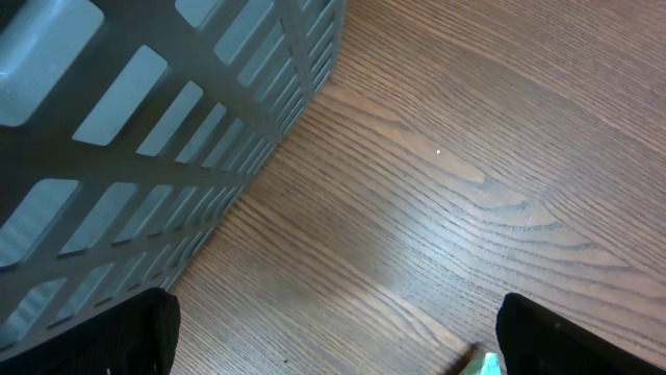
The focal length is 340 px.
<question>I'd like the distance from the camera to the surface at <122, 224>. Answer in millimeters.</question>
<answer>around 135 mm</answer>
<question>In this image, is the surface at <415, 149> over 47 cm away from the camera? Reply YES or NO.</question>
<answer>NO</answer>
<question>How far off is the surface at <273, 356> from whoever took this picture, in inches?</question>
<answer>around 11.0 in</answer>
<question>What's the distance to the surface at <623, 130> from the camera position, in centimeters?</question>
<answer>around 27.3 cm</answer>
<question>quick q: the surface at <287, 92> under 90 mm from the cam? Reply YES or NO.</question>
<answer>NO</answer>
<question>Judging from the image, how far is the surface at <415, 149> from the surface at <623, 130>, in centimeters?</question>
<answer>around 17.0 cm</answer>
